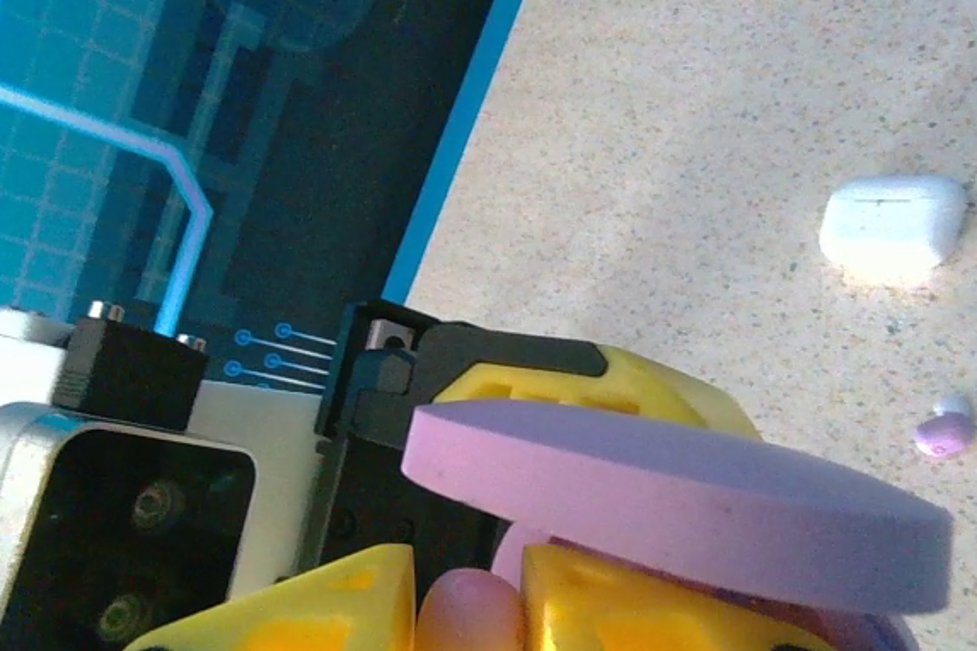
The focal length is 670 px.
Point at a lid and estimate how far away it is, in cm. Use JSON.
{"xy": [677, 486], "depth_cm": 5.8}
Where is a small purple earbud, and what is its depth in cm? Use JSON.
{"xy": [945, 428], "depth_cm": 28.1}
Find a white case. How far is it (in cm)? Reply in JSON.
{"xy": [890, 225], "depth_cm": 31.0}
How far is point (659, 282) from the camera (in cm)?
44.2
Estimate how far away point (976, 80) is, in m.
0.32
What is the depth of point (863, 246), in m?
0.32
